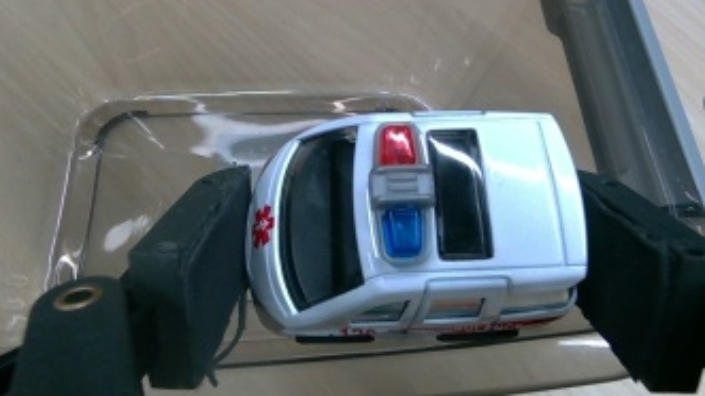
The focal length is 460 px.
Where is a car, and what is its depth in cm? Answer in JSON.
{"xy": [416, 218], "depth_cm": 7.2}
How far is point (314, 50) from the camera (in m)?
0.273
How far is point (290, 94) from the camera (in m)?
0.259
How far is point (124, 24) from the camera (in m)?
0.267
